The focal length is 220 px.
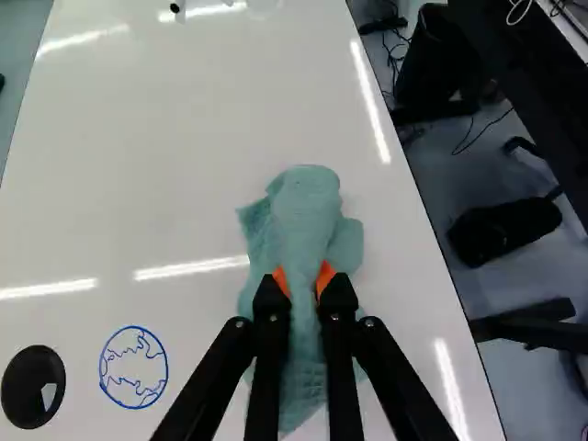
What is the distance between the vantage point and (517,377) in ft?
2.944

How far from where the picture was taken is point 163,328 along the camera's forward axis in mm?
252

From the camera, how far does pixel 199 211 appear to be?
0.291 metres

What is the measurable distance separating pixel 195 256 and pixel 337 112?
287 mm

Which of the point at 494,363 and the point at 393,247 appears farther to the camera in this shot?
the point at 494,363

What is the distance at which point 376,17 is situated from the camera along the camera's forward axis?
1.487 m

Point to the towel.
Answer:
(307, 206)

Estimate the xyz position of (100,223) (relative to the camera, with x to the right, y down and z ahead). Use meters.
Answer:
(-0.270, -0.009, 0.288)

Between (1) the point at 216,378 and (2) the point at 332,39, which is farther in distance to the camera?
(2) the point at 332,39

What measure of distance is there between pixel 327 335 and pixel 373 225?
19.3cm

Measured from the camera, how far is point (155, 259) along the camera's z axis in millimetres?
274

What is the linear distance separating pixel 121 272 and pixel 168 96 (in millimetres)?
276

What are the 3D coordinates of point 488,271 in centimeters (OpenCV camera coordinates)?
(87.6, 19.6, 102.9)

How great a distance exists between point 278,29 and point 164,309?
477mm

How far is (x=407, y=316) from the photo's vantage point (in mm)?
252

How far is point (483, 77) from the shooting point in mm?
1154

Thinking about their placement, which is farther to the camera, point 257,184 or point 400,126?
point 400,126

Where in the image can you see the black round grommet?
(33, 387)

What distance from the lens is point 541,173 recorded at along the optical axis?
1.157 meters
